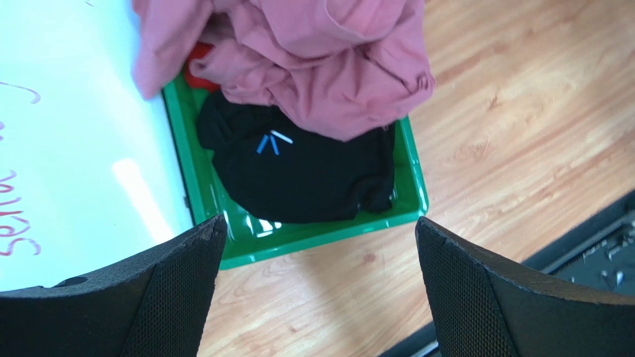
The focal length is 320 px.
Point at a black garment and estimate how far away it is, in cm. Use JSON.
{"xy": [298, 174], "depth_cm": 36.3}
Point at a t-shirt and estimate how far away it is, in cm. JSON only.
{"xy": [321, 67], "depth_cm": 31.8}
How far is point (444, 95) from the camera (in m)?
0.42
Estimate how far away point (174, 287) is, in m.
0.10
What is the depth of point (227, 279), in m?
0.40
